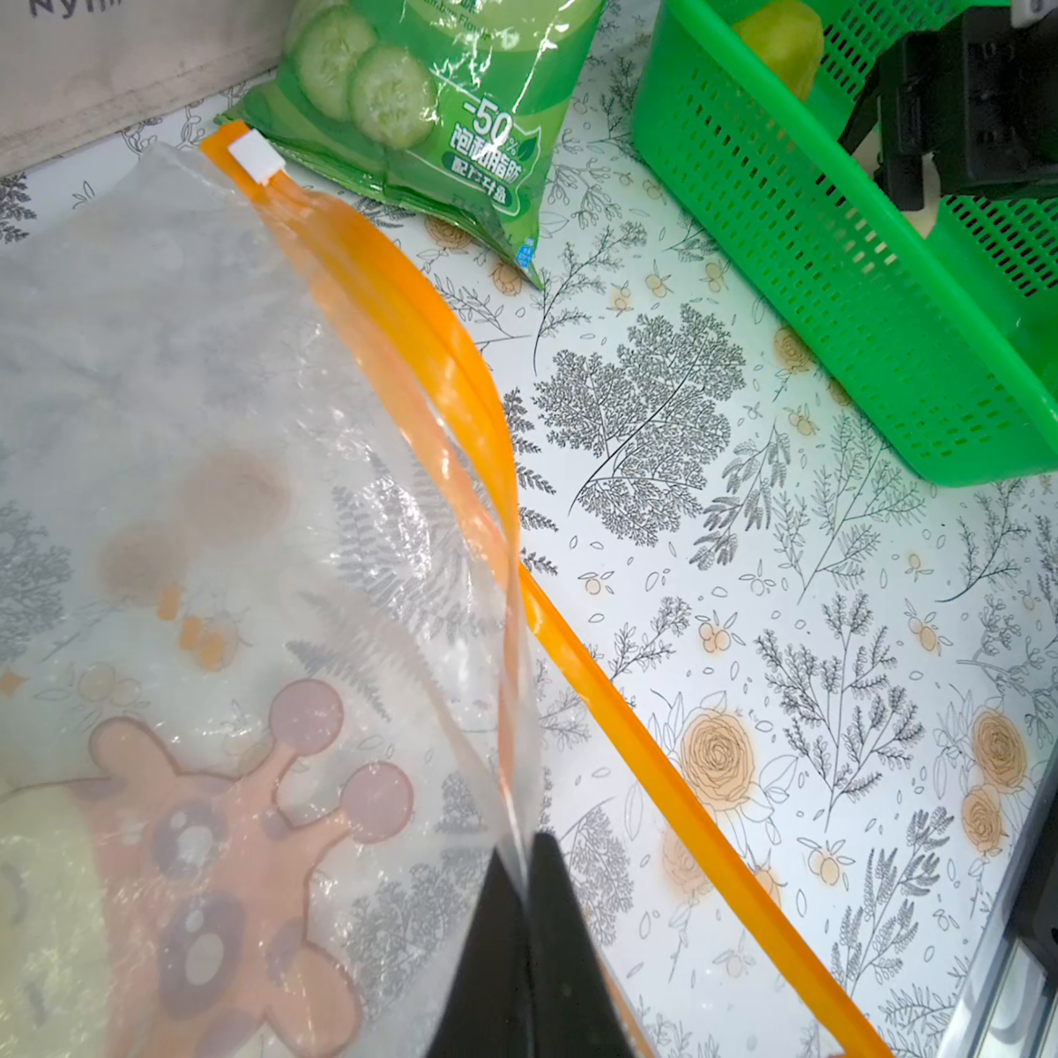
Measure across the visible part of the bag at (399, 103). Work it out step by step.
Actual span ≈ 12.4 cm
Opposite edges: (277, 76), (557, 139)
Apparent span = √((557 − 277)² + (139 − 76)²) = 287 px
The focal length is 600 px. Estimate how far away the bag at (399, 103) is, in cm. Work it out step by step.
Depth = focal length × actual span ÷ apparent span = 600 × 12.4 ÷ 287 = 25.9 cm
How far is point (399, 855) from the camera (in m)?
0.224
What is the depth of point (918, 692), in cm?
32.3
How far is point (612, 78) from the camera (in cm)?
39.9
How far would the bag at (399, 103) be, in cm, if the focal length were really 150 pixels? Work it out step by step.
Depth = focal length × actual span ÷ apparent span = 150 × 12.4 ÷ 287 = 6.5 cm
